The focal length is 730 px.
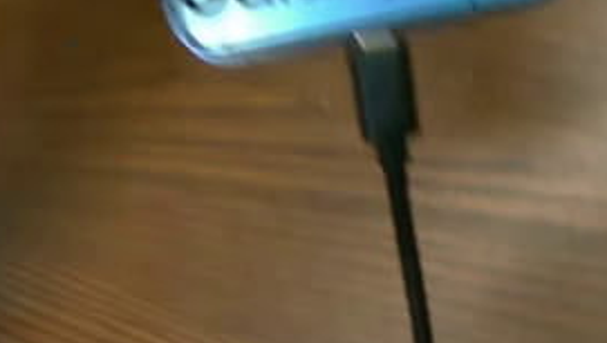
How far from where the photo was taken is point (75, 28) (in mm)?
404

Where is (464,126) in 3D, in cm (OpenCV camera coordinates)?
(7.3, -2.0, 32.2)

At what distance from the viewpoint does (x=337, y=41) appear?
137 mm

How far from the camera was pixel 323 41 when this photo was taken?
0.449ft

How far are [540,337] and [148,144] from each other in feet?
0.704

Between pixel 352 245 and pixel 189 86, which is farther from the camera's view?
pixel 189 86

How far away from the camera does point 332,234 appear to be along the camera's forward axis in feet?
1.128

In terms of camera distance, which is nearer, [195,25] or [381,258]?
[195,25]

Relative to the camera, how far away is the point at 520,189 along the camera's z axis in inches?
12.29

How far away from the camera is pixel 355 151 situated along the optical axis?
341mm

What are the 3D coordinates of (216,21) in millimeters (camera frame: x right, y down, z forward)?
(-16, -28, 137)

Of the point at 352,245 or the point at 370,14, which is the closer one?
the point at 370,14

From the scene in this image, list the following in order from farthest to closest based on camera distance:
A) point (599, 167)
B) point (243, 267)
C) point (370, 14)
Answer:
point (243, 267) > point (599, 167) > point (370, 14)

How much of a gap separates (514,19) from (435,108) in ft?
0.173

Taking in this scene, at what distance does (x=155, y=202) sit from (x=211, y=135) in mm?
46

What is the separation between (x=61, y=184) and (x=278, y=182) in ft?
0.419

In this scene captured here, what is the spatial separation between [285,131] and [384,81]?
0.216 meters

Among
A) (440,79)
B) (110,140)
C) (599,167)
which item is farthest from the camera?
(110,140)

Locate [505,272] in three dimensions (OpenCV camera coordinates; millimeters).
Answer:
(89, 44, 314)

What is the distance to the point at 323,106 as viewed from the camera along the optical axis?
348 mm

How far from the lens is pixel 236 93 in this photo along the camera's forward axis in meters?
0.365

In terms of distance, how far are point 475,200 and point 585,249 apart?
0.051 metres

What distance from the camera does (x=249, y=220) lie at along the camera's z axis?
36.0cm
